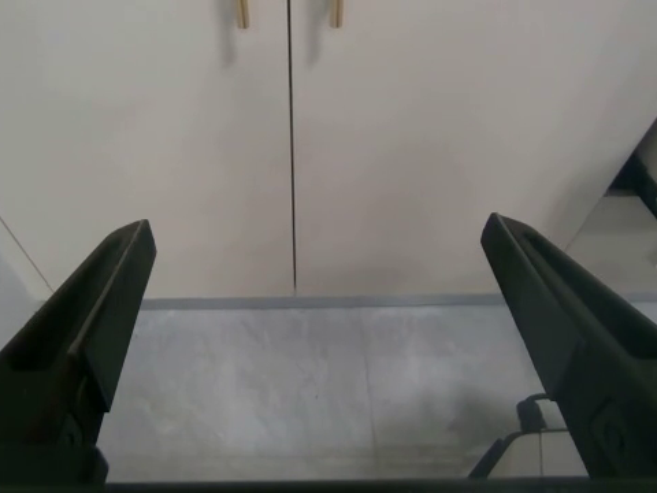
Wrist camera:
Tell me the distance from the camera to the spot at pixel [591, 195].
60.0 centimetres

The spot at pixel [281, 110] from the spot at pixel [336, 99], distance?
5.6 centimetres

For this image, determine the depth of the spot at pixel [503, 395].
74.2 centimetres

